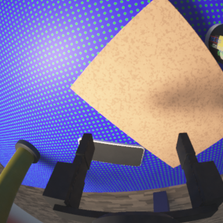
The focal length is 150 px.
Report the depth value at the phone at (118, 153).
About 35.4 cm
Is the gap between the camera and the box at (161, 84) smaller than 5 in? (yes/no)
No
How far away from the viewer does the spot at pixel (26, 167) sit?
About 37.5 cm
